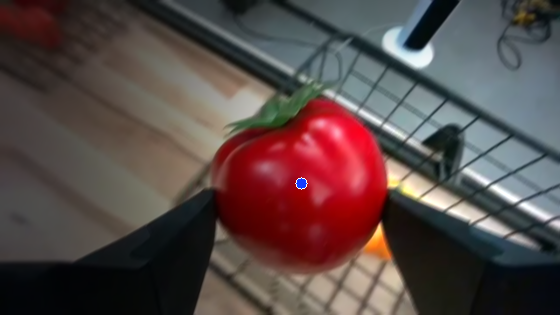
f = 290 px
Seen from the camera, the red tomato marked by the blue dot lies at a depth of 8.6 cm.
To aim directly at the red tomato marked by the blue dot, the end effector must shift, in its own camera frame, up.
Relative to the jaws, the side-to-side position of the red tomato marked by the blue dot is 0.4 cm left.
